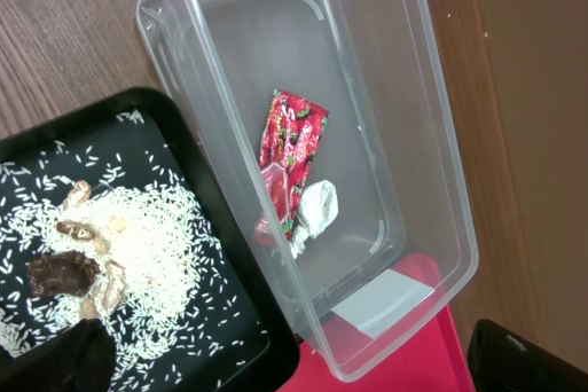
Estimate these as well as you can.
The gap between the jaw tips and the red wrapper is about 26 centimeters.
